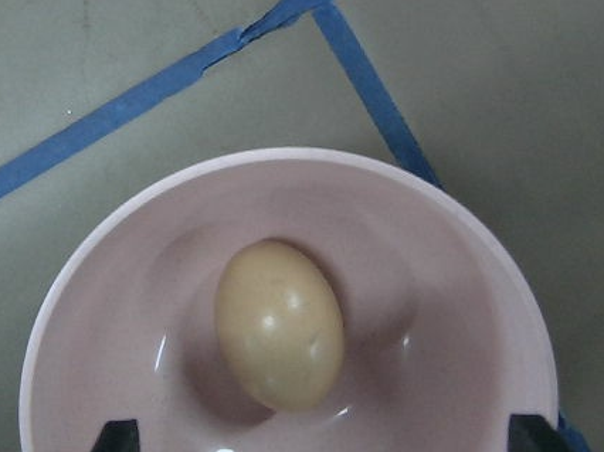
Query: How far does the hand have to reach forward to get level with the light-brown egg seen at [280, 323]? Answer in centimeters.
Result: About 5.2 cm.
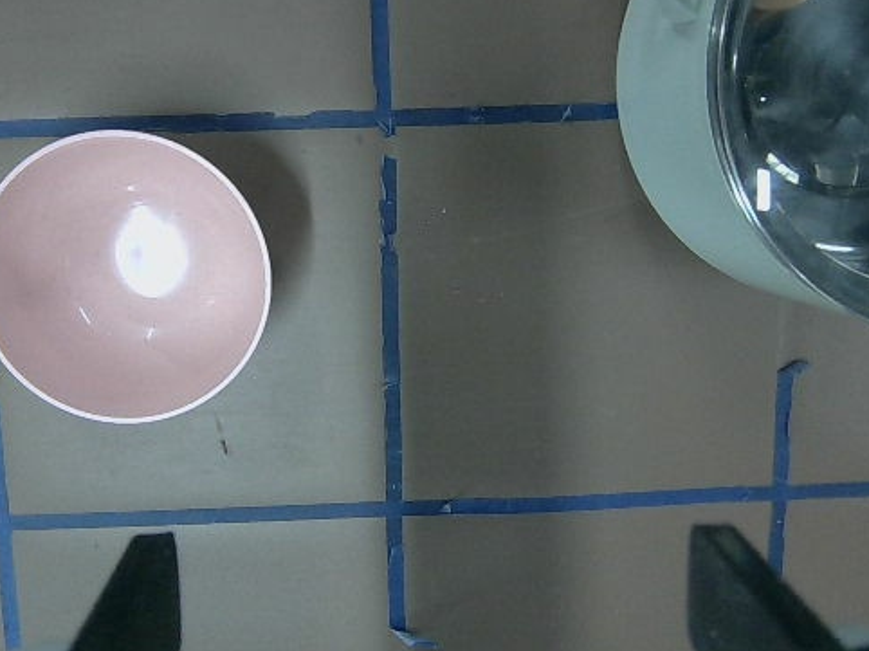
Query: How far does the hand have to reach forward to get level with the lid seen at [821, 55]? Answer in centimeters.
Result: About 28.2 cm.
